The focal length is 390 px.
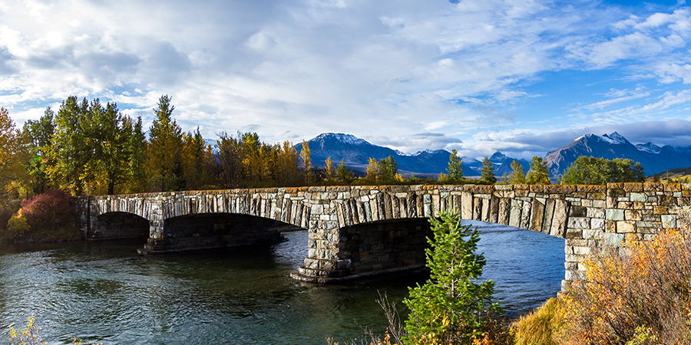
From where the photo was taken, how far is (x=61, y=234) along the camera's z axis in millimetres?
32344

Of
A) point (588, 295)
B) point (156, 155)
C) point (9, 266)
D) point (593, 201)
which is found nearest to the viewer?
point (588, 295)

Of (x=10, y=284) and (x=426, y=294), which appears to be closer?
(x=426, y=294)

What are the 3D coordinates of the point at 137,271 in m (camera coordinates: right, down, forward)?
(-10.38, 4.93, 19.52)

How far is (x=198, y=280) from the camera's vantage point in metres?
17.3

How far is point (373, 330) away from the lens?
34.5 ft

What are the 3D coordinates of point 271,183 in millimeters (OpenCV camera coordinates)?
(-10407, 1564, 54844)

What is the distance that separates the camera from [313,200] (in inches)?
631

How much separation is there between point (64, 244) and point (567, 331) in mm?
34889

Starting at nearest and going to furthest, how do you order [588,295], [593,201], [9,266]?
[588,295], [593,201], [9,266]

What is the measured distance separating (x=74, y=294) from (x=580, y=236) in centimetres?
1787

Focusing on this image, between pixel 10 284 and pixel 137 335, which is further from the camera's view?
pixel 10 284

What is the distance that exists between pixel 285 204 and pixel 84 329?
8.20m

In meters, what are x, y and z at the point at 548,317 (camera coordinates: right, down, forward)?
(4.44, 3.16, 8.53)

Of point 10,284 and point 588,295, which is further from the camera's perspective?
point 10,284

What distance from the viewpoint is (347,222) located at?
15.0m

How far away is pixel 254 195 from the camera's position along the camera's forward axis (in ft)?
60.5

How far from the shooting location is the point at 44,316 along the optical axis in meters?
12.7

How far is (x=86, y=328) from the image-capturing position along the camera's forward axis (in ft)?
38.0

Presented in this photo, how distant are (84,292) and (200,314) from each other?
649 centimetres

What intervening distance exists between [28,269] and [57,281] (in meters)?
4.57

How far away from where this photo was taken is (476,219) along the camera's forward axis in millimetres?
11969

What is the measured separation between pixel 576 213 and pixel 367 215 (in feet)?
22.2
